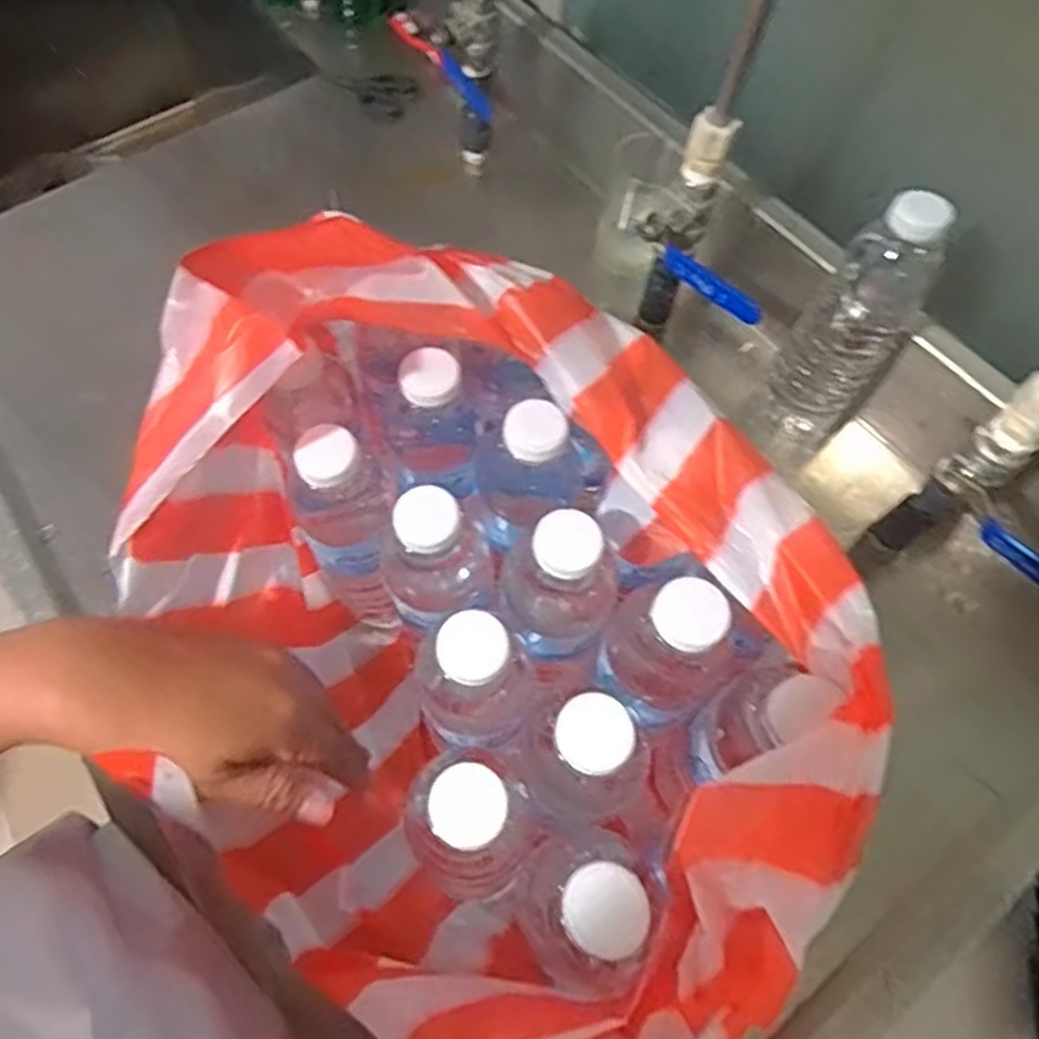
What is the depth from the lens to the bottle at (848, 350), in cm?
54.6
